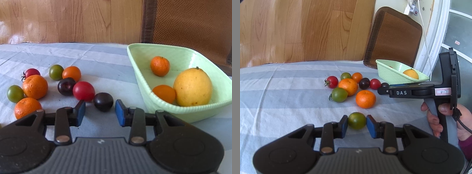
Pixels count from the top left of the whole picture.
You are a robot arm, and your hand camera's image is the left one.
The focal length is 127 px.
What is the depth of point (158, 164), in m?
0.038
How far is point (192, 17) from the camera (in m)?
0.263
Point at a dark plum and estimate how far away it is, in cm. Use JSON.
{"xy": [103, 101], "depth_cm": 15.5}
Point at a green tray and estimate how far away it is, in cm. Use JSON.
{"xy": [139, 72], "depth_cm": 14.2}
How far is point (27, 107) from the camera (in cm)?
12.8
